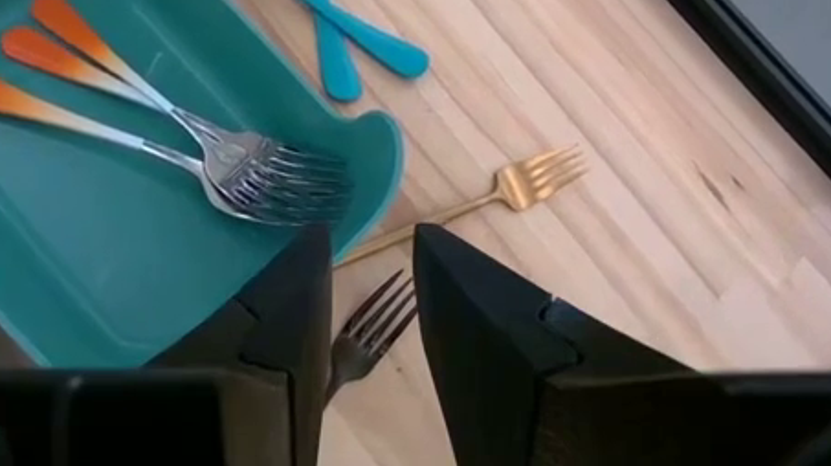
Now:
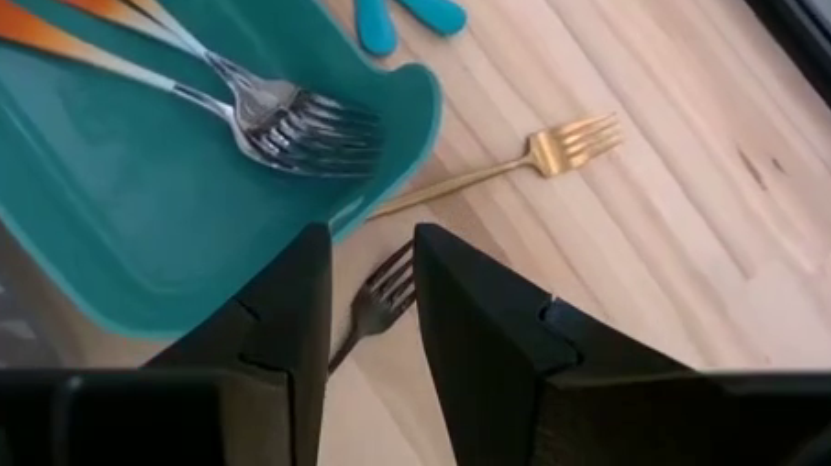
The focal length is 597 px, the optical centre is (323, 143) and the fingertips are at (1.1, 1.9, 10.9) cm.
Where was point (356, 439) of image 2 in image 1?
out of view
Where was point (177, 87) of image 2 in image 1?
[146, 144]
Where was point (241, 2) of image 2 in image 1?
[205, 58]
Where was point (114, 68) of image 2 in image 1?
[83, 129]
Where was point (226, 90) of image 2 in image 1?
[195, 145]
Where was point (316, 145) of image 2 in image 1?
[285, 195]
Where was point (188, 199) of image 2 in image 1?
[161, 255]
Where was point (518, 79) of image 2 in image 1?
[482, 117]
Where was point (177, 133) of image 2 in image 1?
[147, 190]
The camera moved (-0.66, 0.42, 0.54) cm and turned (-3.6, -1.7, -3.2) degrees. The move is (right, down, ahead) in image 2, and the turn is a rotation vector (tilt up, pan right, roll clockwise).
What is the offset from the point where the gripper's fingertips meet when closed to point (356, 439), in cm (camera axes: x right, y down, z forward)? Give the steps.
Same point in image 1: out of view, so can't triangulate
Depth ≈ 25.4 cm
Right of the camera = (x - centre x) * depth / focal length = (356 - 323) * 25.4 / 597 = 1.4 cm
Down from the camera = (y - centre y) * depth / focal length = (439 - 143) * 25.4 / 597 = 12.6 cm
Offset = (right, down, depth) - fingertips = (1.4, 12.6, 25.4) - (1.1, 1.9, 10.9) = (0.3, 10.7, 14.5) cm
Between the fingers? no
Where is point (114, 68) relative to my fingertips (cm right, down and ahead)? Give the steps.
Same point in image 1: (83, 129)
Lens distortion: small
Without the rotation = (83, 129) rotated by (3.6, 1.7, 3.2) degrees = (105, 79)
Disparity in y = 79 - 68 = 11 px
Pixels from centre = 79 - 143 = -64 px
Depth = (focal length * move down - pixels from centre * move ahead) / disparity = (597 * 0.42 - (-64) * 0.54) / 11 = (250.74 - (-34.56)) / 11 = 285.3 / 11 = 25.9 cm
Right of the camera = (x - centre x) * depth / focal length = (114 - 323) * 25.9 / 597 = -9.1 cm
Down from the camera = (y - centre y) * depth / focal length = (68 - 143) * 25.9 / 597 = -3.3 cm
Offset = (right, down, depth) - fingertips = (-9.1, -3.3, 25.9) - (1.1, 1.9, 10.9) = (-10.2, -5.2, 15.0) cm
Between the fingers? no
